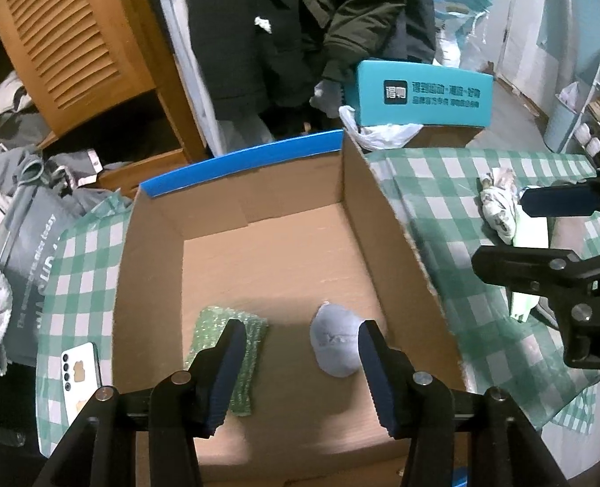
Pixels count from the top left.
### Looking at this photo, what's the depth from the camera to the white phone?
Roughly 24.6 centimeters.

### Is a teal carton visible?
Yes.

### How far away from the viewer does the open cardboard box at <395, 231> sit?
Roughly 19.1 centimeters.

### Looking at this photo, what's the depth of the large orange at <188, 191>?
No large orange in this image.

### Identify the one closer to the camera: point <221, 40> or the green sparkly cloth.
The green sparkly cloth.

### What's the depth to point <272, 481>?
Roughly 17.1 centimeters.

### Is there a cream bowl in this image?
No.

